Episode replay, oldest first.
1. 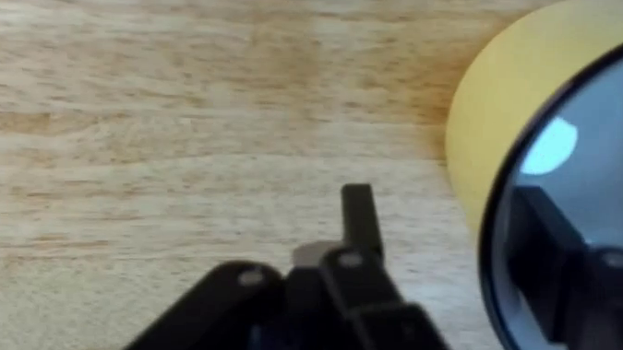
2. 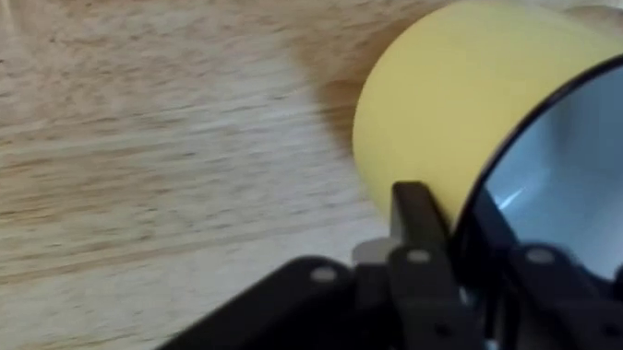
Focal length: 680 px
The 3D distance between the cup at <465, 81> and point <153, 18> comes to 10.3 cm.
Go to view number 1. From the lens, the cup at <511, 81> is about 15.8 cm away.
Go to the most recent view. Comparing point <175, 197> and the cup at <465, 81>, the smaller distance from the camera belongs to the cup at <465, 81>.
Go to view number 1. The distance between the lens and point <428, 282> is 23.8 cm.
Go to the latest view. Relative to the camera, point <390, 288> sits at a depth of 11.8 cm.
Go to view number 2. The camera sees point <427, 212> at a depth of 15.0 cm.
